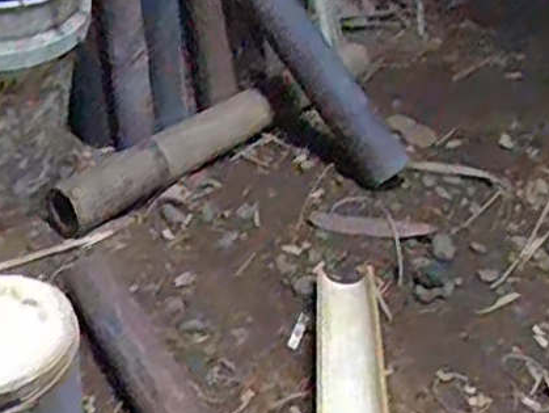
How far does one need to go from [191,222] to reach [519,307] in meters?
0.465

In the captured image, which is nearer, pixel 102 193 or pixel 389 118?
pixel 102 193

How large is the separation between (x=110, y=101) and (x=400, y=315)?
1.822ft

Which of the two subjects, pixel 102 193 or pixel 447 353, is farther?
pixel 102 193

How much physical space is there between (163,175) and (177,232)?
8.5 cm

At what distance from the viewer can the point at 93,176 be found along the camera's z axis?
43.57 inches

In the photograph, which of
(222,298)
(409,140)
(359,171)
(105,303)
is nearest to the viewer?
(105,303)

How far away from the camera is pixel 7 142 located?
3.400 feet

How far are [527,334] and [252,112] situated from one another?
0.549 m

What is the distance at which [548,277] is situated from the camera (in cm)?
112.6

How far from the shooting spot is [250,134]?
1.307 m

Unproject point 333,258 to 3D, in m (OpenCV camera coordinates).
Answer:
(0.079, 0.070, 1.095)

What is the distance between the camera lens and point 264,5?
1.271m

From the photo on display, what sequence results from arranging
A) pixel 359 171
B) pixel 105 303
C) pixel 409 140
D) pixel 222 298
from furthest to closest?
pixel 409 140, pixel 359 171, pixel 222 298, pixel 105 303

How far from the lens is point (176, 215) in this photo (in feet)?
3.884

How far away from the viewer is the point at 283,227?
1.167 metres

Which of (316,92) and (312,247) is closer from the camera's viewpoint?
(312,247)

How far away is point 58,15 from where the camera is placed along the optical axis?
0.955 meters

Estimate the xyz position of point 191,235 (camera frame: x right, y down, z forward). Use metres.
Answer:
(-0.117, 0.041, 1.151)

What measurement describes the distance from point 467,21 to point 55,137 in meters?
0.914

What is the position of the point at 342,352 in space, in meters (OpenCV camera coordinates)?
(0.075, 0.160, 0.901)

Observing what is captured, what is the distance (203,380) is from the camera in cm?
96.3

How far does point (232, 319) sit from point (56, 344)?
28.48 inches
